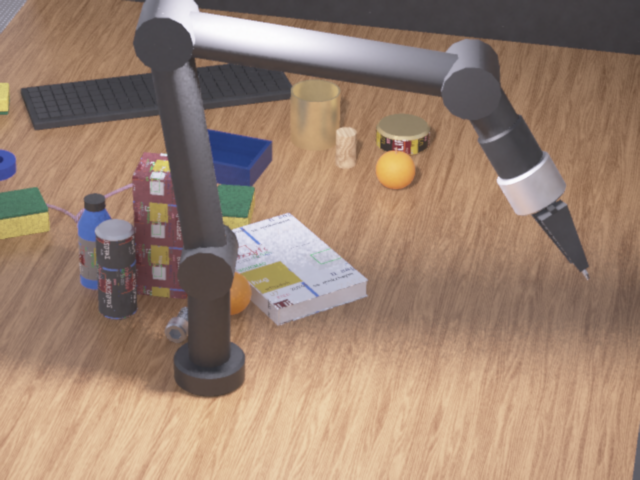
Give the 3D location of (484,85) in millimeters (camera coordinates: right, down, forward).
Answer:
(197, -185, 2461)

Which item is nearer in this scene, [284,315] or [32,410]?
[32,410]

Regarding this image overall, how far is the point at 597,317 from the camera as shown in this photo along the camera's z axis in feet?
9.32

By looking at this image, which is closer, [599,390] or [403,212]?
[599,390]

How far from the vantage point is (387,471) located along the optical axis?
8.329 feet

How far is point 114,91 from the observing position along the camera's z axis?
335.9cm

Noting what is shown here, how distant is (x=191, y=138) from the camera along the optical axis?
2491mm

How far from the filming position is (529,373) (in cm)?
272.4

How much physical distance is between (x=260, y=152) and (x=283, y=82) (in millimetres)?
275

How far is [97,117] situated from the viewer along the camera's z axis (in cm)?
329.4

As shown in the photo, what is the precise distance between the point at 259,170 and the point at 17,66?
0.55m

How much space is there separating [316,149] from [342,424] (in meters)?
0.72

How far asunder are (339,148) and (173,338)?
54.1 cm

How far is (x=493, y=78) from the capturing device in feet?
8.06

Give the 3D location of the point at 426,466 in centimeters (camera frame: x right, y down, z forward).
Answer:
(13.2, 28.0, 254.9)

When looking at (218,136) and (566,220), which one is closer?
(566,220)

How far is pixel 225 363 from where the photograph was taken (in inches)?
105.13

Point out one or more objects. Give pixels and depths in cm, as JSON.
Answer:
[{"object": "can", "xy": [116, 269], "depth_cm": 276.8}, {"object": "sponge", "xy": [236, 204], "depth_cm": 302.3}]
